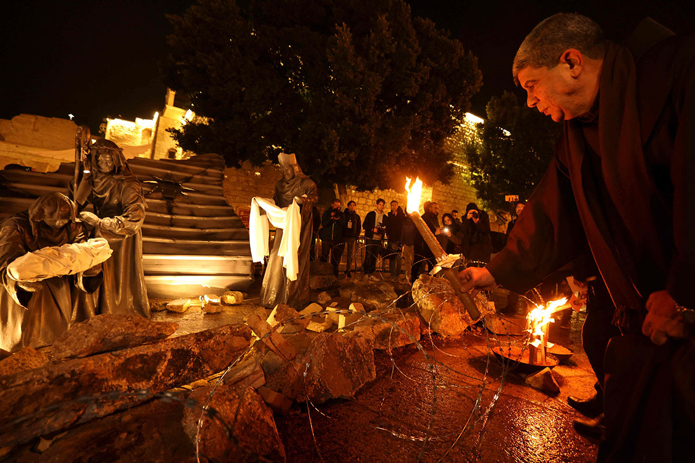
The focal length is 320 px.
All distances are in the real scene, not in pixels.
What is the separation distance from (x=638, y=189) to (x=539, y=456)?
6.58 feet

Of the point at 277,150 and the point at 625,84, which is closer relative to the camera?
the point at 625,84

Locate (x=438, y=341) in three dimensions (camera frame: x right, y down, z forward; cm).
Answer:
(136, 164, 480)

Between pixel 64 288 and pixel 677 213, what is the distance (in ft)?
17.5

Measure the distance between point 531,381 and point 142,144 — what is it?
36436 millimetres

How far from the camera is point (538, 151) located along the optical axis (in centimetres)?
2417

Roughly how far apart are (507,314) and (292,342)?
4.80 metres

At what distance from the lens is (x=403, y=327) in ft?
13.7

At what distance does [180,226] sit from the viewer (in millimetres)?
7734

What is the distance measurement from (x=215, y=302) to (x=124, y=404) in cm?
416

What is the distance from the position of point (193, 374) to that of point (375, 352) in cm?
220

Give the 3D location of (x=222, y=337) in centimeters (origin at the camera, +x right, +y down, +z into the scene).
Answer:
(-105, 88, 269)

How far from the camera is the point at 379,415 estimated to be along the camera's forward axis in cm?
267

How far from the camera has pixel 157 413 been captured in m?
2.17

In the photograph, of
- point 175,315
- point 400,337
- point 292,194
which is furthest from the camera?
point 292,194

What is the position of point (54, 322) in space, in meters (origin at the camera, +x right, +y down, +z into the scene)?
(-3.44, 1.06, 3.78)

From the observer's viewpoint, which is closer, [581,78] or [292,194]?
[581,78]

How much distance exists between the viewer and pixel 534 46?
151cm

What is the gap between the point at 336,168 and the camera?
44.9 ft

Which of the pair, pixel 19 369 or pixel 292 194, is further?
pixel 292 194

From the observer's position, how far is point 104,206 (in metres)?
4.44

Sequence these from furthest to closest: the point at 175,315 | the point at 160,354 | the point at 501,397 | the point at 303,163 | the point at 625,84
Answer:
the point at 303,163, the point at 175,315, the point at 501,397, the point at 160,354, the point at 625,84

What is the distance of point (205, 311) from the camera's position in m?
5.79
